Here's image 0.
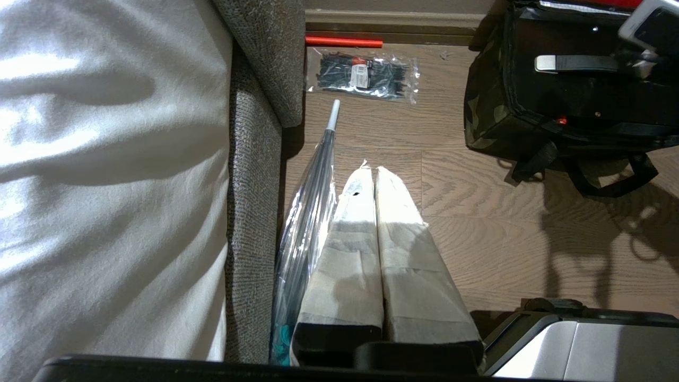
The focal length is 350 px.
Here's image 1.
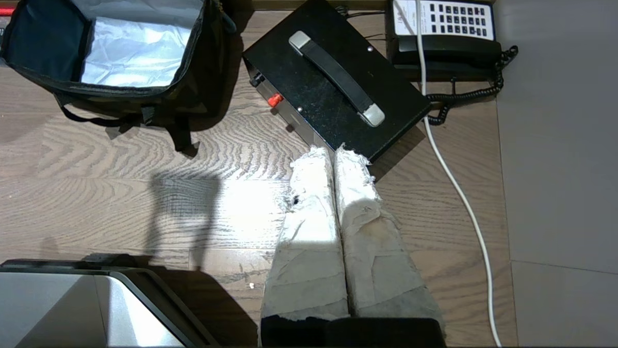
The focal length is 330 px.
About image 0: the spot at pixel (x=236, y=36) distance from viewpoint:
32.1 centimetres.
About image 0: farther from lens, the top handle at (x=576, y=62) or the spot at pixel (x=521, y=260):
The spot at pixel (x=521, y=260).
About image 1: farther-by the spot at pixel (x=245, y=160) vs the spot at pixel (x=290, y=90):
12.5 centimetres.
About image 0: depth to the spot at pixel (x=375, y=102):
71.3 centimetres.
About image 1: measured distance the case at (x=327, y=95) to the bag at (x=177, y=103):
25.2 centimetres.
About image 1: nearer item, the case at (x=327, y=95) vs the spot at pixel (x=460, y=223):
The case at (x=327, y=95).
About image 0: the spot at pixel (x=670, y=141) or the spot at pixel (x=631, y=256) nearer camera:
The spot at pixel (x=670, y=141).
